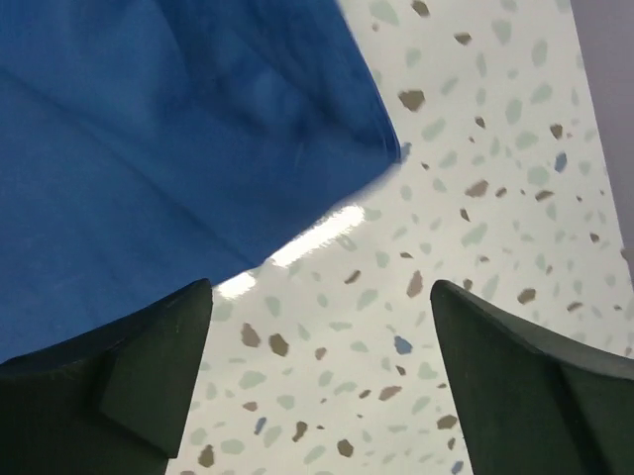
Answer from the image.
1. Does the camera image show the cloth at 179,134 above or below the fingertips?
above
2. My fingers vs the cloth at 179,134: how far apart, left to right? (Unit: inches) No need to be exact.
left by 3in
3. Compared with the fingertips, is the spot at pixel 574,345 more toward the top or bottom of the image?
bottom
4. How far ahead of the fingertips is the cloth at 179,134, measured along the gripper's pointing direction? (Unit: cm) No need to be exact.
about 12cm
